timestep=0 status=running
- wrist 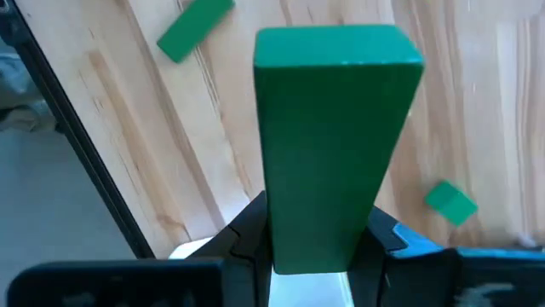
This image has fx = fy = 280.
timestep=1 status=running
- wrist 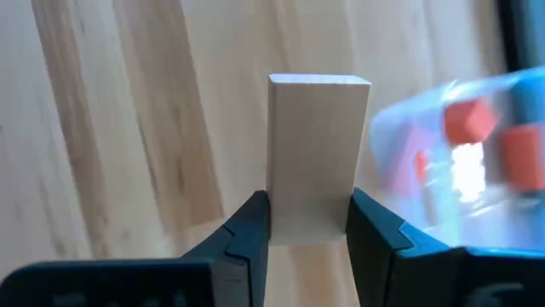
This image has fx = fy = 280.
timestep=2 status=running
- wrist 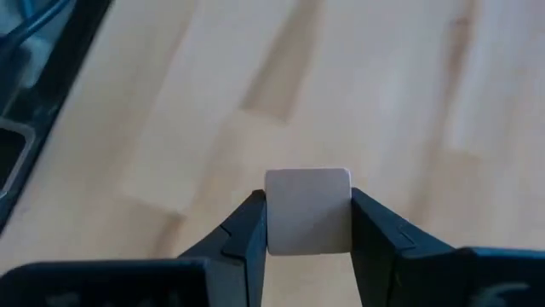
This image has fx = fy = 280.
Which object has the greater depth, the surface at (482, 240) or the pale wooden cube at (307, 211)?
The surface at (482, 240)

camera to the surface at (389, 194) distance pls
16.2 centimeters

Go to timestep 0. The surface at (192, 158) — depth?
28.8 centimeters

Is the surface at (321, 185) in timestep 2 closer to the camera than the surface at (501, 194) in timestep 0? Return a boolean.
True

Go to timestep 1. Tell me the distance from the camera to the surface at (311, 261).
23.0 centimeters

